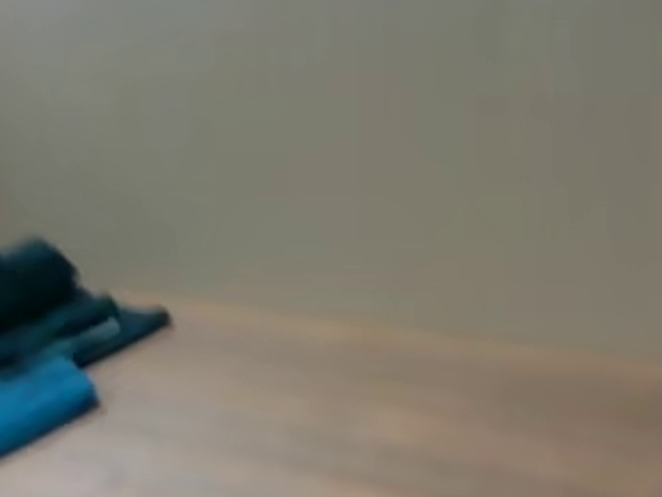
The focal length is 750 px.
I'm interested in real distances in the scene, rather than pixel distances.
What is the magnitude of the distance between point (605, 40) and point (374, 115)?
0.20 meters

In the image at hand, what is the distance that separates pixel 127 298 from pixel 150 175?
0.503 ft

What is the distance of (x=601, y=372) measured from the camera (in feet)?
1.95

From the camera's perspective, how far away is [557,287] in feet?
2.05

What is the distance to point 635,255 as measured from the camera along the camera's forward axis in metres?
0.58

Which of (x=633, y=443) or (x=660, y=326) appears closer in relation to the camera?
(x=633, y=443)

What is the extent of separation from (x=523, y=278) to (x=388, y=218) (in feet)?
0.43

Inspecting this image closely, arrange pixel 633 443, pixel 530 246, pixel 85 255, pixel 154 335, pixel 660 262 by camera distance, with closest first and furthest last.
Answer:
pixel 633 443 → pixel 660 262 → pixel 530 246 → pixel 154 335 → pixel 85 255

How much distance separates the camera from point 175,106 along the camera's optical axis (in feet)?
2.46

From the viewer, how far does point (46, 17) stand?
791mm

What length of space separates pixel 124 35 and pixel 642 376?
577mm

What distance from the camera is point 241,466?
1.727ft

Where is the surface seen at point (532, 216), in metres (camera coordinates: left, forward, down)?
(-0.168, 0.613, -0.027)

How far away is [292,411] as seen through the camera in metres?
0.59

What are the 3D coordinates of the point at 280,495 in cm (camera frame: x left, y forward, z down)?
(3.2, 49.1, 16.0)

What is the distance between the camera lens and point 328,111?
66.9cm

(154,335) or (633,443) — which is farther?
(154,335)

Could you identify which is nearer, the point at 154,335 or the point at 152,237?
the point at 154,335

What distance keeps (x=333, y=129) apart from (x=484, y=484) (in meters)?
0.34

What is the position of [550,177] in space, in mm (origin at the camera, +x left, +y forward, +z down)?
(-178, 592, -57)

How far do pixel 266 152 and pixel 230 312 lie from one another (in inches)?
7.14

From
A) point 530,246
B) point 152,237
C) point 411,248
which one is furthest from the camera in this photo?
point 152,237

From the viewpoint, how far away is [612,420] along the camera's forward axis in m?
0.53
